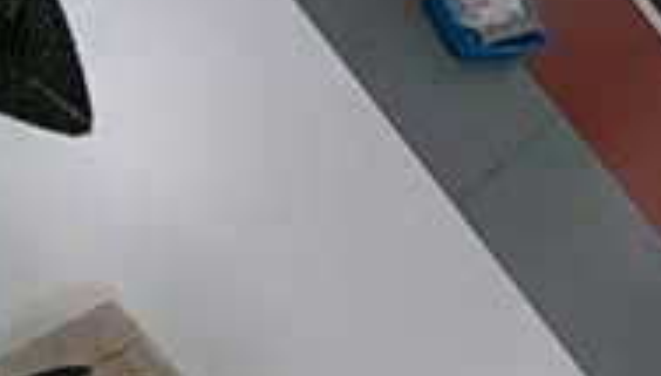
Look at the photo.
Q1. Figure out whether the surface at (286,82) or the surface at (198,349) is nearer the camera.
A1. surface at (198,349)

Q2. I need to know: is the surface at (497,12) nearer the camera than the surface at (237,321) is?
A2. No.

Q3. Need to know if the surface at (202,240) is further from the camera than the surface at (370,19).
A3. No.

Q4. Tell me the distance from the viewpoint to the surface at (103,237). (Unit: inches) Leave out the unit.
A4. 11.8

